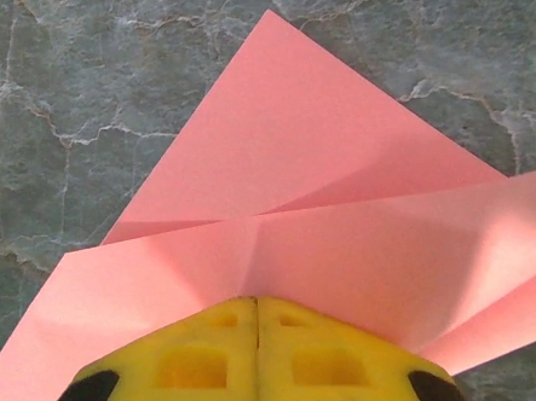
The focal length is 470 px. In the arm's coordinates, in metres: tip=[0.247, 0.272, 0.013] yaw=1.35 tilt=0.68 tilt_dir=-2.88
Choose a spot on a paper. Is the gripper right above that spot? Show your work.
Paper: pixel (361, 216)
Spot straight below the gripper: (266, 319)
Offset right in the image ≈ 0.021 m
Offset up in the image ≈ 0.021 m
Image right, in the arm's axes = (cos(yaw), sin(yaw)) = (cos(1.35), sin(1.35)) = (0.219, 0.976)
Image up, in the arm's axes = (-sin(yaw), cos(yaw)) = (-0.976, 0.219)
Move = offset right × image right + offset up × image up = 0.021 × (0.219, 0.976) + 0.021 × (-0.976, 0.219) = (-0.016, 0.025) m
New position = tip + move = (0.247, 0.272) + (-0.016, 0.025) = (0.231, 0.297) m
Distance to move = √((-0.016)² + 0.025²) = 0.030 m
Lined up (within 0.02 m)? 0.030 ≥ 0.02, so no
